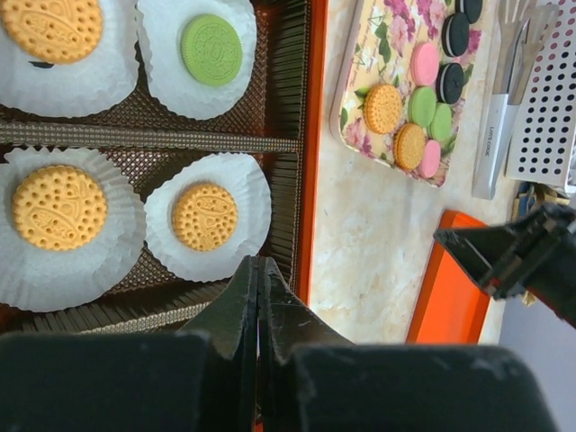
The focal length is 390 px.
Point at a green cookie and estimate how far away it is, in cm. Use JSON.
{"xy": [211, 44], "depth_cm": 25.6}
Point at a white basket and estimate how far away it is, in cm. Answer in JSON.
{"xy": [550, 110], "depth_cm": 56.3}
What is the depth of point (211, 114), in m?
0.265
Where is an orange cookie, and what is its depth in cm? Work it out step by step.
Pixel: (382, 105)
Edge pixels: (380, 132), (385, 85)
Span in pixels = √((385 - 380)² + (132 - 85)²) = 47 px
Physical span ≈ 4.5 cm
Distance = focal length · physical span / span in pixels = 390 · 4.5 / 47 = 37.3 cm
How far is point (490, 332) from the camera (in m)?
0.696
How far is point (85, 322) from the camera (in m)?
0.212
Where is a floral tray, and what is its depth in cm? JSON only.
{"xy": [396, 24], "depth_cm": 39.1}
